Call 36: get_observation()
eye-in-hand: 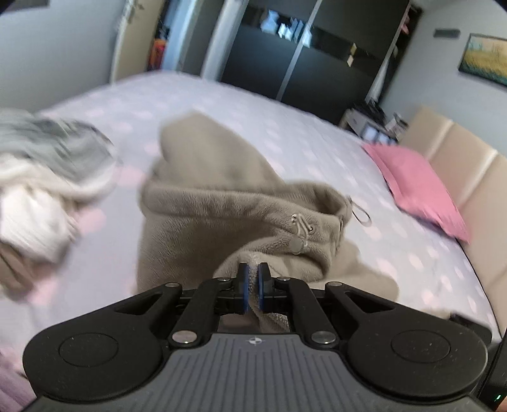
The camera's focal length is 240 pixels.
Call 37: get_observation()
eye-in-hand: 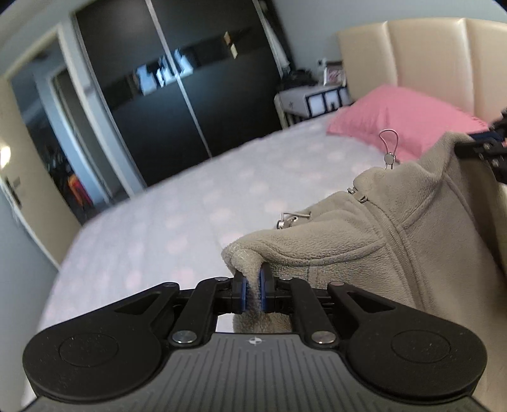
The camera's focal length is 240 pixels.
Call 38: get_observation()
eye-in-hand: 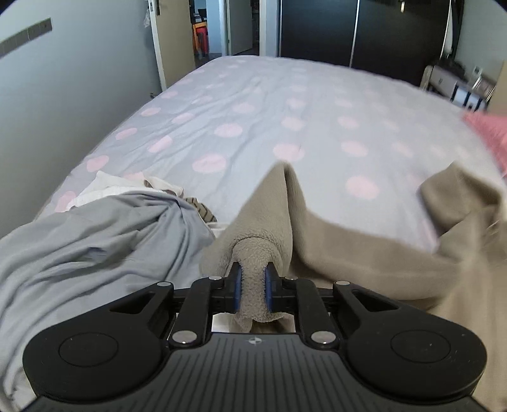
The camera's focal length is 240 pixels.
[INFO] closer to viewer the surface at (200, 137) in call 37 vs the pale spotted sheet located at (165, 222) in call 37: The pale spotted sheet located at (165, 222) in call 37.
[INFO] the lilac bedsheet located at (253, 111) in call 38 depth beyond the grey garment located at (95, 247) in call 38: 45.1cm.
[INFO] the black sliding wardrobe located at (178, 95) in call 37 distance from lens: 178.5cm.
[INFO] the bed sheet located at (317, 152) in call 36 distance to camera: 96.6cm.
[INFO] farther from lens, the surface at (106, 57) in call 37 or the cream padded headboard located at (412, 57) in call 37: The surface at (106, 57) in call 37.
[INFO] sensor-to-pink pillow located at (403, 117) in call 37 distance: 68.7cm.
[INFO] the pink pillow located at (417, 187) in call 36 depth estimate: 89.5cm.
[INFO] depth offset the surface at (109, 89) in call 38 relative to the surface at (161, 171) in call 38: 68.9cm.
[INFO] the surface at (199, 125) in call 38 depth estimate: 61.7cm.
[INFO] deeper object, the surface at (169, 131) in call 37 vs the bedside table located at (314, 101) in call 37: The surface at (169, 131) in call 37.
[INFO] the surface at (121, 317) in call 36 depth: 6.2cm.
